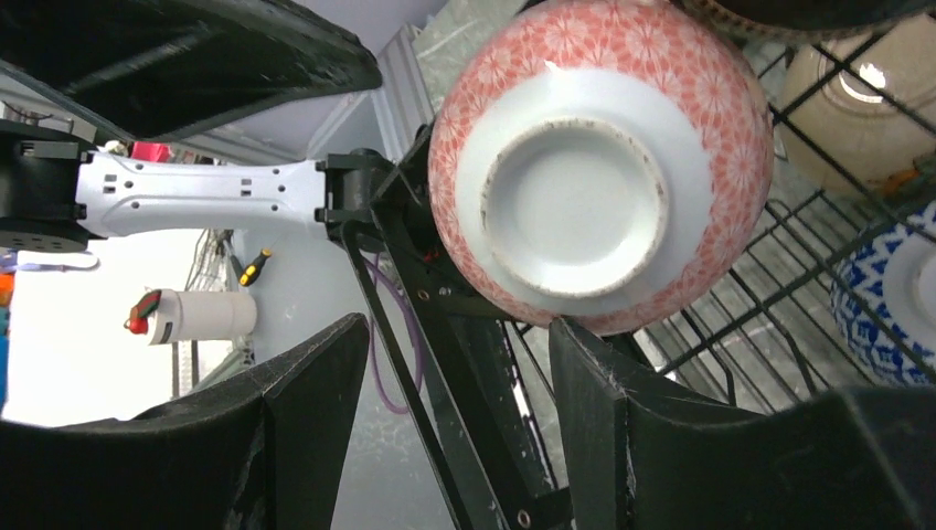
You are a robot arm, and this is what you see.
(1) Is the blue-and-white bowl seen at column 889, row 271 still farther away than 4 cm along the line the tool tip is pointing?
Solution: yes
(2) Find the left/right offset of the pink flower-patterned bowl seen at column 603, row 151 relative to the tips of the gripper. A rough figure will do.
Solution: 4 cm to the right
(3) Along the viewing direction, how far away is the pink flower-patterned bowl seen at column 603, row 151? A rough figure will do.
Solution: about 12 cm
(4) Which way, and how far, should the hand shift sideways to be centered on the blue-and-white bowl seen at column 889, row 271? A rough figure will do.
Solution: 21 cm to the right
